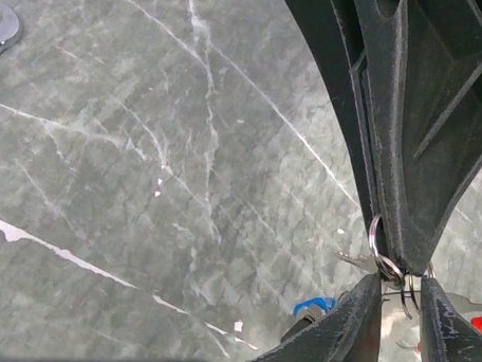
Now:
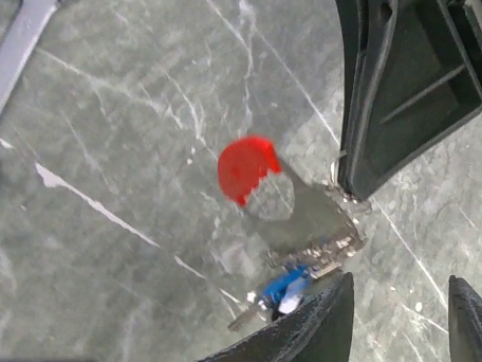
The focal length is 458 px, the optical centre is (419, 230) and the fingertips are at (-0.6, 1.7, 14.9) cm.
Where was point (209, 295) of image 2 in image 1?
[194, 331]
